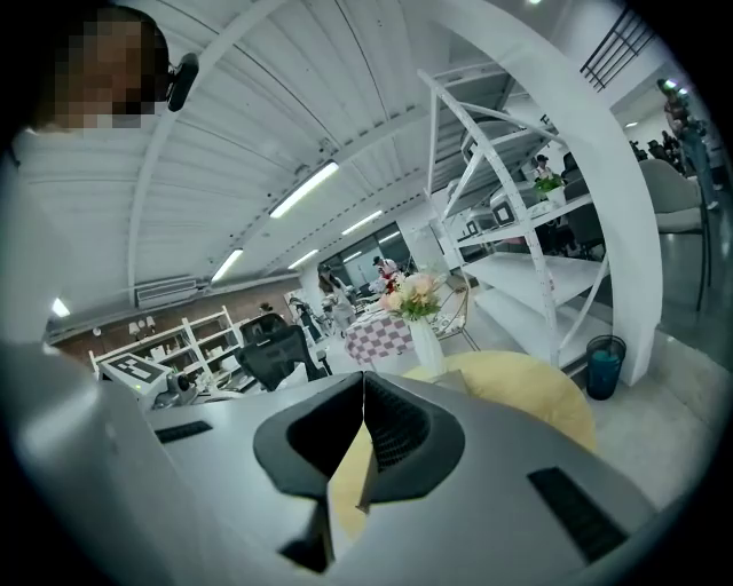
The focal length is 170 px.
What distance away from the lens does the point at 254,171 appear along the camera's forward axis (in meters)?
1.679

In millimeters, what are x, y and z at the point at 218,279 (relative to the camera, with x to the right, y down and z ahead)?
(-3846, -247, 3679)

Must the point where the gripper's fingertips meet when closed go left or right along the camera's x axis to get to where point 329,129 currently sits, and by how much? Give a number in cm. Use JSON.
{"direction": "left", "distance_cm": 44.0}

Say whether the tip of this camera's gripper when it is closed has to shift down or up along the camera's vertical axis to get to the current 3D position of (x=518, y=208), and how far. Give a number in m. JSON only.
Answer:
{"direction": "up", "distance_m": 0.407}

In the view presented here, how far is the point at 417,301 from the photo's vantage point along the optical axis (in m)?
0.446

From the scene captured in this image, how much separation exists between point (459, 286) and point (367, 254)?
2.603 m

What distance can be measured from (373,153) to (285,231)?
2.438m

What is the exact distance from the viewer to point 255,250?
3618 mm

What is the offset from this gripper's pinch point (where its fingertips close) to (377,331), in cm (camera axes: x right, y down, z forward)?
(9.5, 29.6, 130.2)

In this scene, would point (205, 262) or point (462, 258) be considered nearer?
point (205, 262)

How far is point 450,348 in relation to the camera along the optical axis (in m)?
1.732

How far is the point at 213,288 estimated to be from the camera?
3513mm

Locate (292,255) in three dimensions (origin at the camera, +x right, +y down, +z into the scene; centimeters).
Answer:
(-206.2, -93.5, 455.9)

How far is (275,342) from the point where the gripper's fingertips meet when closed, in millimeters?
1188

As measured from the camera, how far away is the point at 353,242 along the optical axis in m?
4.831

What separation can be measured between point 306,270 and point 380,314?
3.839 m

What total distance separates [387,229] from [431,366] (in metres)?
4.839

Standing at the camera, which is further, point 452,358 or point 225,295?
point 225,295

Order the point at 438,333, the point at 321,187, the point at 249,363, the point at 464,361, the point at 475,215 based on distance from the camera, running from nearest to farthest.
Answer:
1. the point at 464,361
2. the point at 249,363
3. the point at 438,333
4. the point at 475,215
5. the point at 321,187

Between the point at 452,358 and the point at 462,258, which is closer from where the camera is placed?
the point at 452,358

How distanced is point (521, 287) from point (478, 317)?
4.672 feet

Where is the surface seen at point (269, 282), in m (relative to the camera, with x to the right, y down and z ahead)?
(-2.983, -0.223, 4.920)

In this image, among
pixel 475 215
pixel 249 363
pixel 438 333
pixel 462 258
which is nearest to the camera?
pixel 249 363

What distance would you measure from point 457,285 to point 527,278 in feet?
9.526

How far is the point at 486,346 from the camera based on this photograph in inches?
62.50

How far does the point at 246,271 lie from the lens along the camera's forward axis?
434.4 cm

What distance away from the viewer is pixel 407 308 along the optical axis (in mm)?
449
